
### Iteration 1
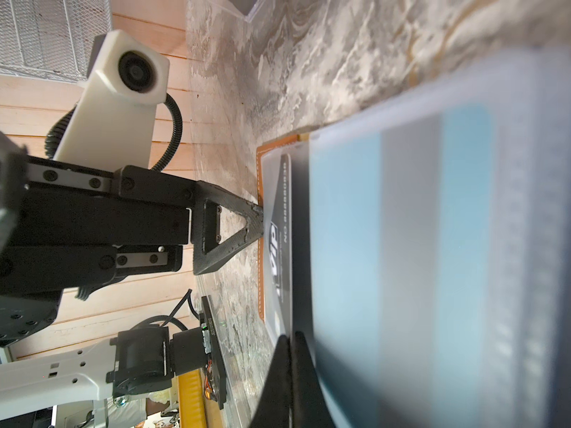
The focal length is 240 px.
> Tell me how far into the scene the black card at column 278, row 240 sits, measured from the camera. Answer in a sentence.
The distance from the camera to the black card at column 278, row 240 is 0.118 metres.

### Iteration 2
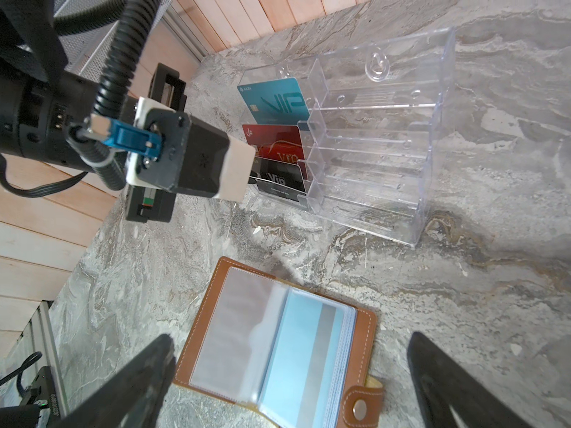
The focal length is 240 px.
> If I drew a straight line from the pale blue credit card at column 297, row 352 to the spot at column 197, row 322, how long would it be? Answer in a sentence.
As the crow flies, the pale blue credit card at column 297, row 352 to the spot at column 197, row 322 is 0.093 metres.
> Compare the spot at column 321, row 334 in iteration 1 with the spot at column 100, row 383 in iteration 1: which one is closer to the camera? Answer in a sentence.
Of the spot at column 321, row 334 in iteration 1 and the spot at column 100, row 383 in iteration 1, the camera is closer to the spot at column 321, row 334 in iteration 1.
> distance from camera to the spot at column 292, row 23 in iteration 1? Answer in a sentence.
The z-distance from the camera to the spot at column 292, row 23 in iteration 1 is 0.103 metres.

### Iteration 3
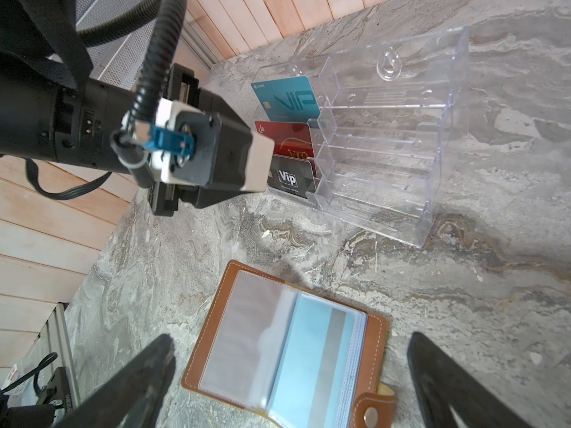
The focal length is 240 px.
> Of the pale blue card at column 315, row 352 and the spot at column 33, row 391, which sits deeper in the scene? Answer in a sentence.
Of the pale blue card at column 315, row 352 and the spot at column 33, row 391, the one with the larger depth is the spot at column 33, row 391.
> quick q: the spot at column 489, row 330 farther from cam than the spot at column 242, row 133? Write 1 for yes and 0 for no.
1

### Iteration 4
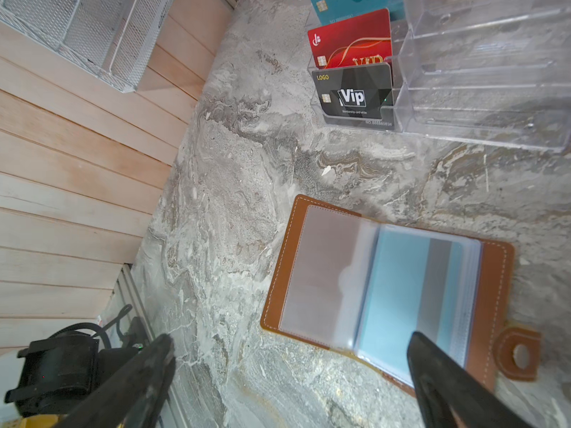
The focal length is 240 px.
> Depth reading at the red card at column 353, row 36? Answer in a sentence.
From the viewpoint of this photo, the red card at column 353, row 36 is 0.199 metres away.
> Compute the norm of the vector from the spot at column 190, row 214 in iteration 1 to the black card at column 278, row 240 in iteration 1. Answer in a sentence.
In the real scene, the spot at column 190, row 214 in iteration 1 and the black card at column 278, row 240 in iteration 1 are separated by 0.103 metres, point to point.

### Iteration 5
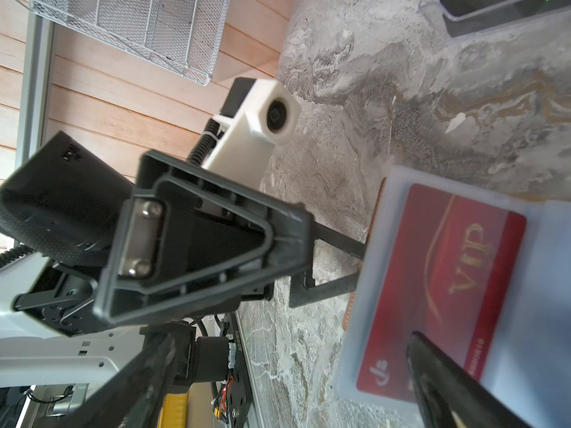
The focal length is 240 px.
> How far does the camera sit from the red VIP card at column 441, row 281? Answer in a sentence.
The image puts the red VIP card at column 441, row 281 at a depth of 0.094 metres.

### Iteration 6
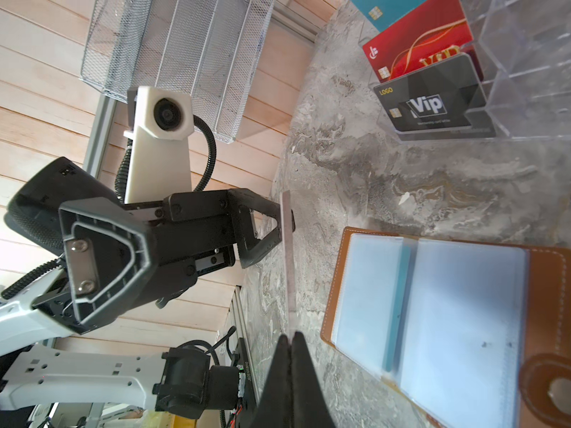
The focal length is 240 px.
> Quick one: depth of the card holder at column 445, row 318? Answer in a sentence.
From the look of it, the card holder at column 445, row 318 is 0.144 metres from the camera.
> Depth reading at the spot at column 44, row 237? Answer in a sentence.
The spot at column 44, row 237 is at a depth of 0.205 metres.
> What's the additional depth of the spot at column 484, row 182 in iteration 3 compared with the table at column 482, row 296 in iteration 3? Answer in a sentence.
The depth of the spot at column 484, row 182 in iteration 3 minus the depth of the table at column 482, row 296 in iteration 3 comes out to 0.025 metres.
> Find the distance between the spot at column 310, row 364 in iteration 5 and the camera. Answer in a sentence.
The camera is separated from the spot at column 310, row 364 in iteration 5 by 0.226 metres.
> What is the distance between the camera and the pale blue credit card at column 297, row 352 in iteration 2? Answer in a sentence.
The scene depth at the pale blue credit card at column 297, row 352 in iteration 2 is 0.203 metres.
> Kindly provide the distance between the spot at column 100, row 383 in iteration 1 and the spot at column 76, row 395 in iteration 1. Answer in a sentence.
The estimated distance from the spot at column 76, row 395 in iteration 1 to the spot at column 100, row 383 in iteration 1 is 0.031 metres.
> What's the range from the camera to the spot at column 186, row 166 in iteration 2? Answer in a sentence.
Measured from the camera, the spot at column 186, row 166 in iteration 2 is 0.104 metres away.
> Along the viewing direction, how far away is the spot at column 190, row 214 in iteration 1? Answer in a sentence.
The range from the camera to the spot at column 190, row 214 in iteration 1 is 0.191 metres.
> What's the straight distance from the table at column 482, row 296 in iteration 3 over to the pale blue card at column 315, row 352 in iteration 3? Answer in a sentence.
The distance from the table at column 482, row 296 in iteration 3 to the pale blue card at column 315, row 352 in iteration 3 is 0.128 metres.
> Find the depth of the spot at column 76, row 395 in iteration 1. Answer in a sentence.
From the look of it, the spot at column 76, row 395 in iteration 1 is 0.320 metres from the camera.
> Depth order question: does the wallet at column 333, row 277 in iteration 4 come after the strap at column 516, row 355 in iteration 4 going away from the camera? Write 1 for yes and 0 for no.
1
